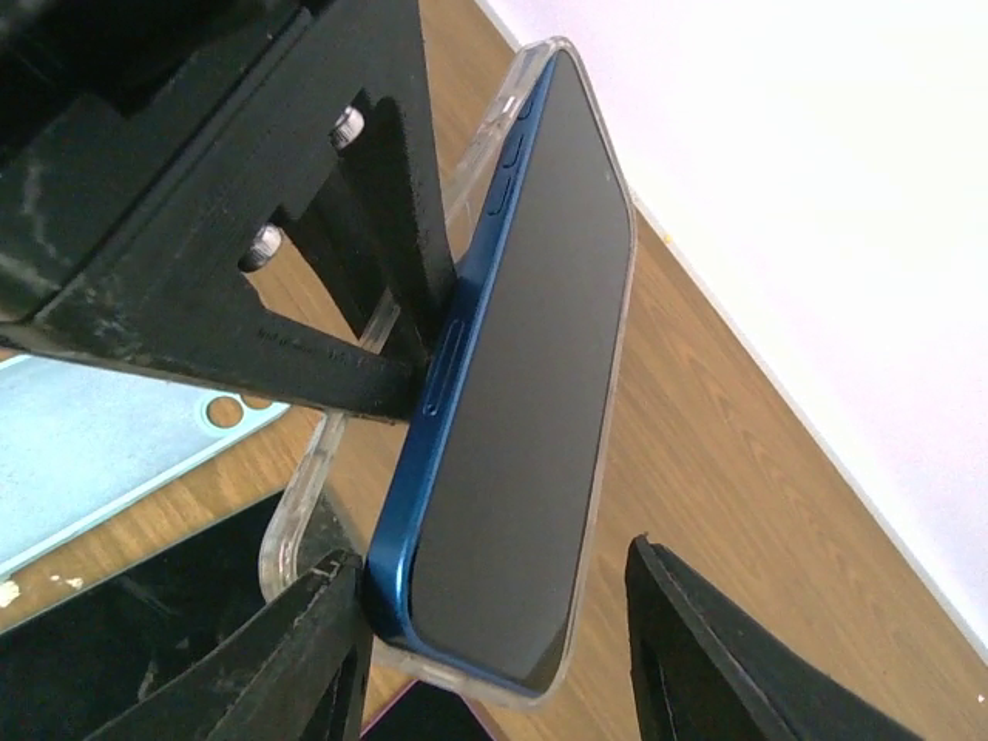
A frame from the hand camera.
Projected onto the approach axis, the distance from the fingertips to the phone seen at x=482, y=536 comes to 0.010m.
